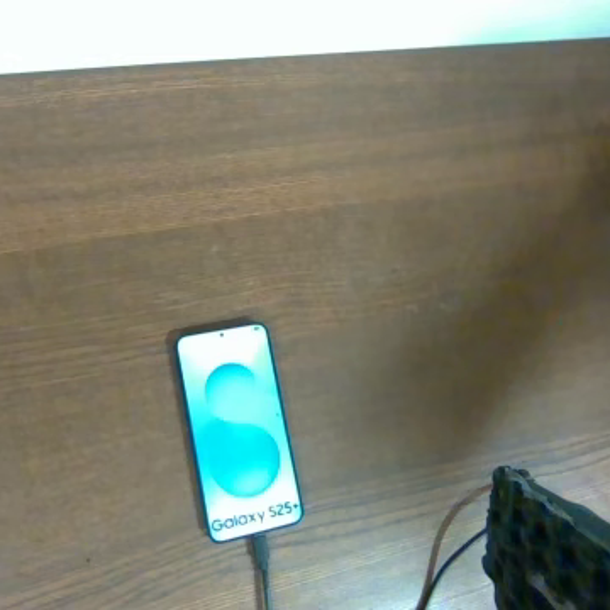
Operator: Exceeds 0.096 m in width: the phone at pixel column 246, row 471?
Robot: No.
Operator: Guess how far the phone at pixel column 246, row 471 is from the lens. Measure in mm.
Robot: 420 mm.
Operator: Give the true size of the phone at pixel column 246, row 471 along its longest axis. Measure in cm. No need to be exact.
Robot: 16 cm.
